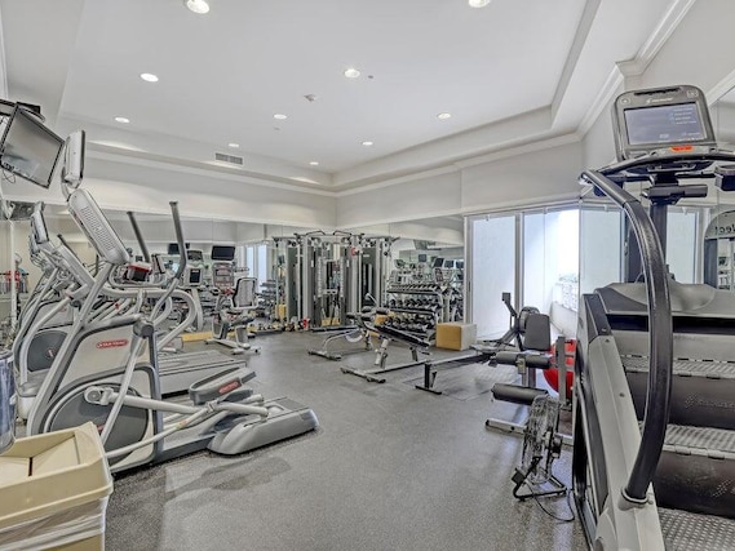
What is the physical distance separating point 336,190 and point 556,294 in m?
5.37

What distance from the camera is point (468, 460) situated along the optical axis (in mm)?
2849

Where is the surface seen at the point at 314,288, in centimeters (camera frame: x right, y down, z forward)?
(-121, 29, 883)

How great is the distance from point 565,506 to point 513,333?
258 cm

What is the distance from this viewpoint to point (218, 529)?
6.71ft

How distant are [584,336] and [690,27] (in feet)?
8.47

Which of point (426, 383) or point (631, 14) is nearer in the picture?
point (631, 14)

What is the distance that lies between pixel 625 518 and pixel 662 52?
386 cm

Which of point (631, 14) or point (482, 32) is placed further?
point (482, 32)

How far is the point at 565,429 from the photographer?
3.44 metres

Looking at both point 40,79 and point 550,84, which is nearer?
point 40,79

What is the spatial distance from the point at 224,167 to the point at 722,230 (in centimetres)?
712

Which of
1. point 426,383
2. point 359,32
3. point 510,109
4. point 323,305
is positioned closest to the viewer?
point 359,32

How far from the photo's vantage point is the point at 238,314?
6.64m

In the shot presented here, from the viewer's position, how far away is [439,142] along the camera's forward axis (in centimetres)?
692

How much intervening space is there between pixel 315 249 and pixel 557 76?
560 centimetres

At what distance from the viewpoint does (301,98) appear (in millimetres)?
5154

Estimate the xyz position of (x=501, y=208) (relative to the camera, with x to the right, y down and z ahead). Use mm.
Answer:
(2224, -1115, 6588)

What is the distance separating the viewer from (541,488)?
8.13 ft

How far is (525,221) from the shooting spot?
6569 mm

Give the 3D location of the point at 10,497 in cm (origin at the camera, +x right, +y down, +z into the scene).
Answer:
(-91, 57, 97)

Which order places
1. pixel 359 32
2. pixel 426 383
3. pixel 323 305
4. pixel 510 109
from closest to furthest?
pixel 359 32 → pixel 426 383 → pixel 510 109 → pixel 323 305

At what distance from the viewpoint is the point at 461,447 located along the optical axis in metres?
3.05
